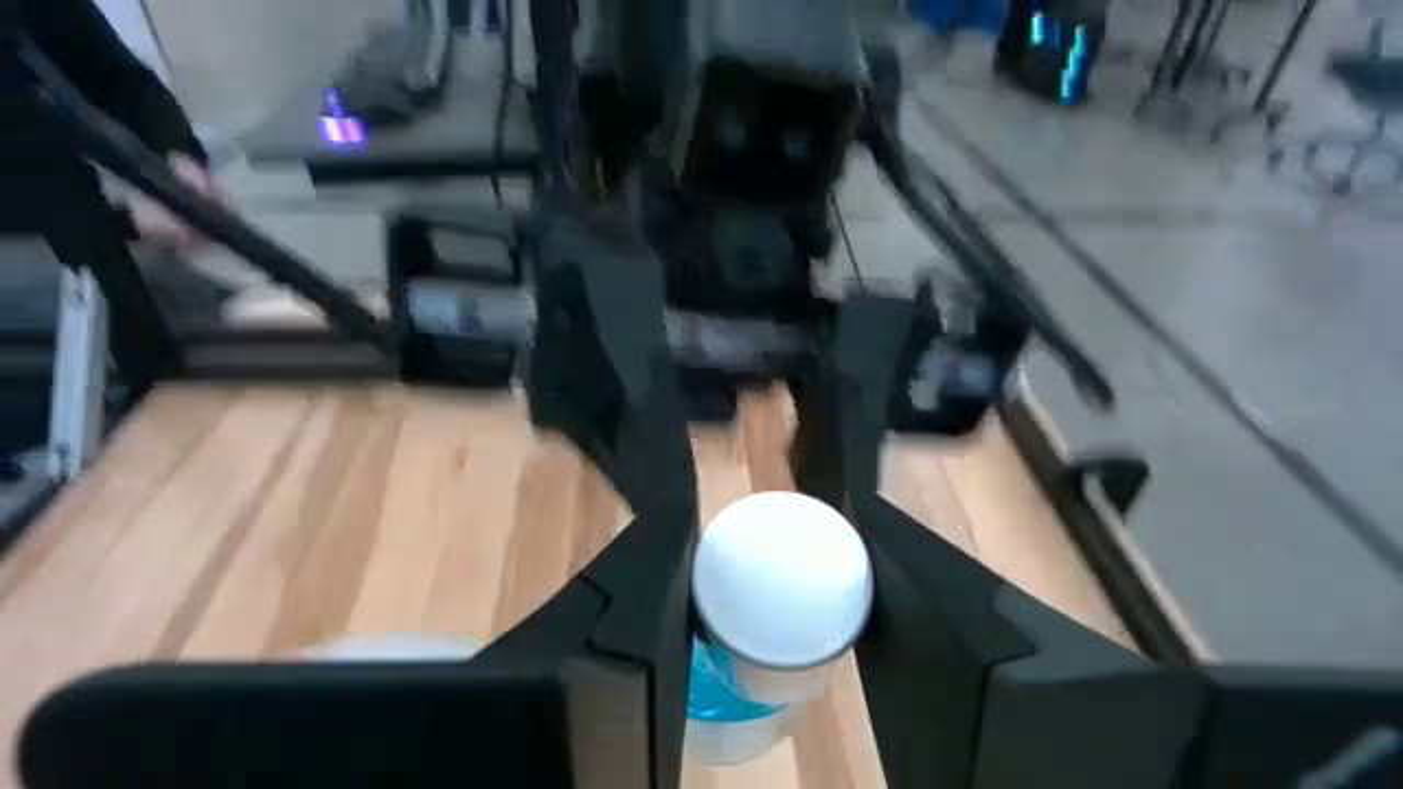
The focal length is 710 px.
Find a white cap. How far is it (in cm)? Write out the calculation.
Location: (781, 568)
Endpoints: (782, 492), (782, 667)
Apparent size = 667 - 492 = 175 px
Real size ~ 2.3 cm
Distance from the camera = focal length * real size / apparent size = 710 * 2.3 / 175 = 9.3 cm
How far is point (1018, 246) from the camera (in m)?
2.874
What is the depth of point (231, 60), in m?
3.702
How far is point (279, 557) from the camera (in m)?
0.468
